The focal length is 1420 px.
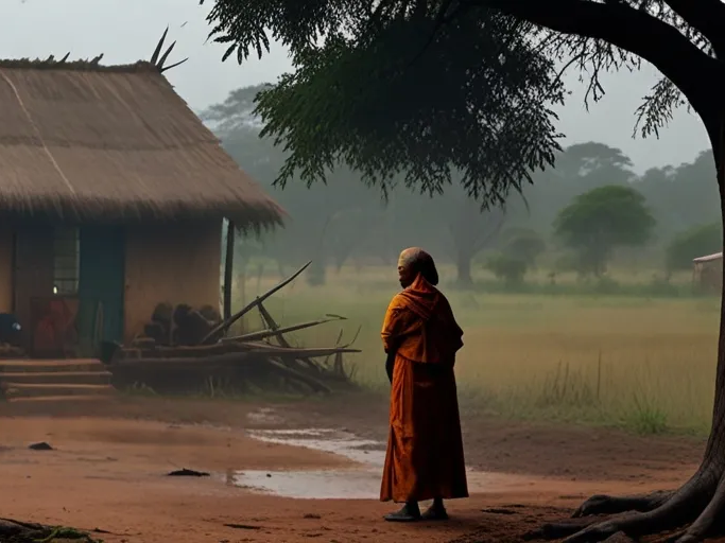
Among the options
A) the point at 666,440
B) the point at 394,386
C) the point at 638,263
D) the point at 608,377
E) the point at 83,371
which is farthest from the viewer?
the point at 638,263

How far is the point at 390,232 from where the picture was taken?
2698 inches

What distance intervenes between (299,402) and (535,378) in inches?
198

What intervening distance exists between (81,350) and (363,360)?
648 cm

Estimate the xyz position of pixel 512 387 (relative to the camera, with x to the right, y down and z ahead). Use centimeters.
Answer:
(213, 165, 2027)

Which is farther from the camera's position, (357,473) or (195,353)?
(195,353)

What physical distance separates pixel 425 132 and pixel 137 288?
28.2 ft

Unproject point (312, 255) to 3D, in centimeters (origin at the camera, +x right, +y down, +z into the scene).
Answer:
(-235, -78, 6709)

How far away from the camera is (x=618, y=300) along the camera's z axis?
155 ft

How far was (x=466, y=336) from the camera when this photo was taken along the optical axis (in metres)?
33.7

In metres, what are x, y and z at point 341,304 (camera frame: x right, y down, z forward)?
(-0.75, 1.18, 50.21)

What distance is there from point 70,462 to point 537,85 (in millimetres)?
5341

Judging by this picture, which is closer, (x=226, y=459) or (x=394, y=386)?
(x=394, y=386)

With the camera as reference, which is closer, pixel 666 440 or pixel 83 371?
pixel 666 440

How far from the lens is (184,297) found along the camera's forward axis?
21066mm

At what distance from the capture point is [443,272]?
69.3 m

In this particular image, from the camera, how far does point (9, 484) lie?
1074 cm

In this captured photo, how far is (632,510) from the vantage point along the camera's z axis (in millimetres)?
8584

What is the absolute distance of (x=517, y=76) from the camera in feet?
41.6

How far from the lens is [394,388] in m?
8.75

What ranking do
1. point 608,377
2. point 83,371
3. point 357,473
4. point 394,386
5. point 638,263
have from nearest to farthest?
1. point 394,386
2. point 357,473
3. point 83,371
4. point 608,377
5. point 638,263

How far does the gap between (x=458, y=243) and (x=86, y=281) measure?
40377 millimetres

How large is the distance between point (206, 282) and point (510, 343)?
1153 cm
